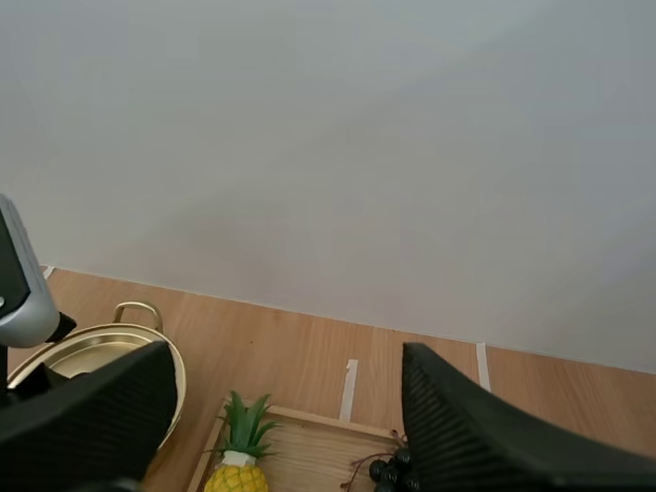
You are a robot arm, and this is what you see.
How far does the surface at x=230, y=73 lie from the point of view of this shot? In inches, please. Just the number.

14.0

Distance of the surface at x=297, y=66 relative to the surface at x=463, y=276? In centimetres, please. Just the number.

28.6

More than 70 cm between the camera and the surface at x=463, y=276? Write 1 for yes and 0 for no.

0

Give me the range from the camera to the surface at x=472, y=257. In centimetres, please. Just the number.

44.6

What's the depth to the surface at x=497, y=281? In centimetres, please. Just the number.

46.3

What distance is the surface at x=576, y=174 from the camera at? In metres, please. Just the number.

0.362

